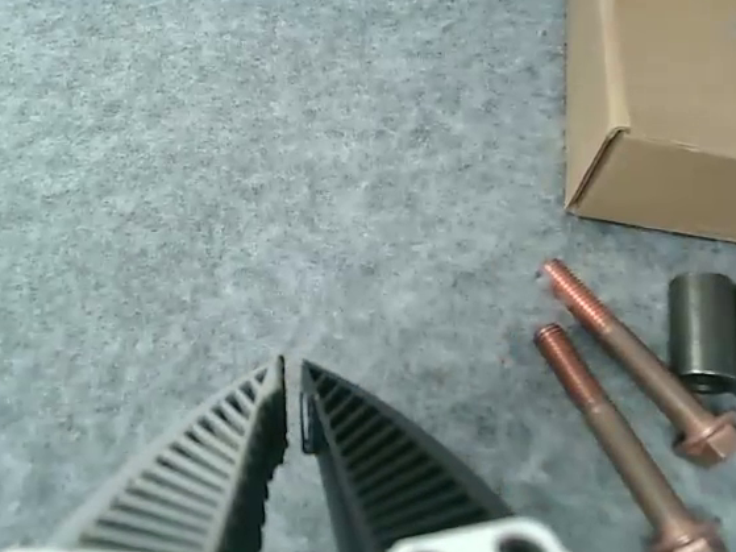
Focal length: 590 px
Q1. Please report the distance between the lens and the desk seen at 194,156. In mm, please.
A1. 196mm

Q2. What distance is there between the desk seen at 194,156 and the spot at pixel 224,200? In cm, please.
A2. 2.1cm

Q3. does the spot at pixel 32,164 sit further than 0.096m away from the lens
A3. yep

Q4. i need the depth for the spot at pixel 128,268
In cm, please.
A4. 18.0cm

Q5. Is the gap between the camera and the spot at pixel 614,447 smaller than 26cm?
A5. yep

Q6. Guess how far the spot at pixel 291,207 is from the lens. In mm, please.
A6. 188mm

